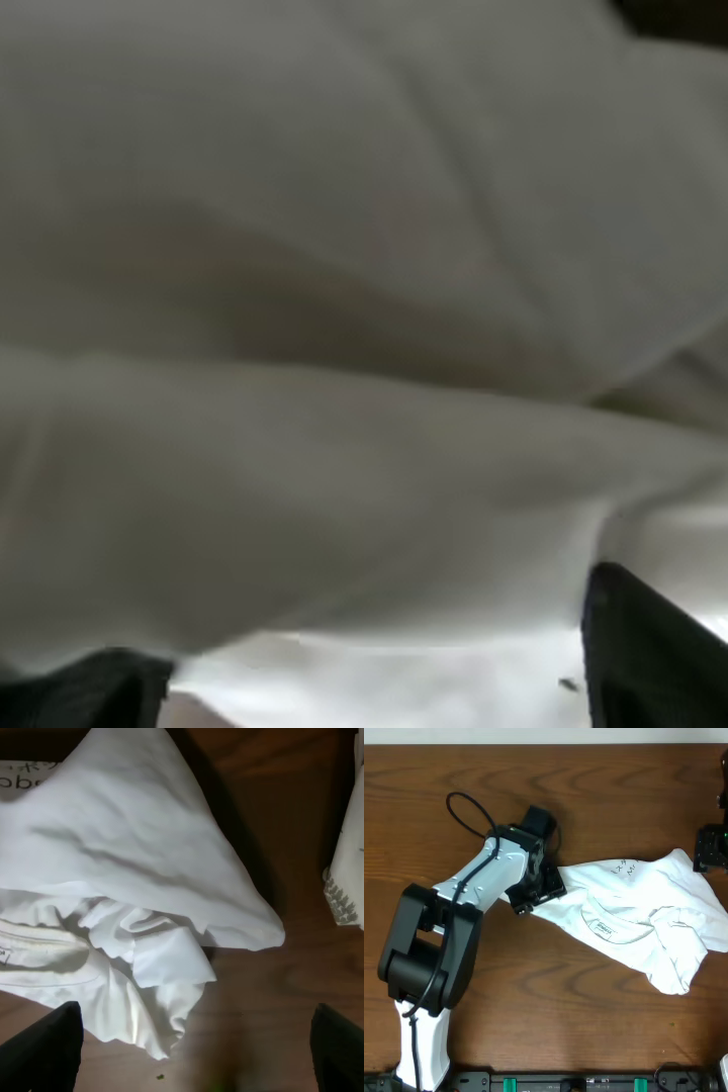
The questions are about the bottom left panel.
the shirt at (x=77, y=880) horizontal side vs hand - left
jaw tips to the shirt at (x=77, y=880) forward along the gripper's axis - 6.2 inches
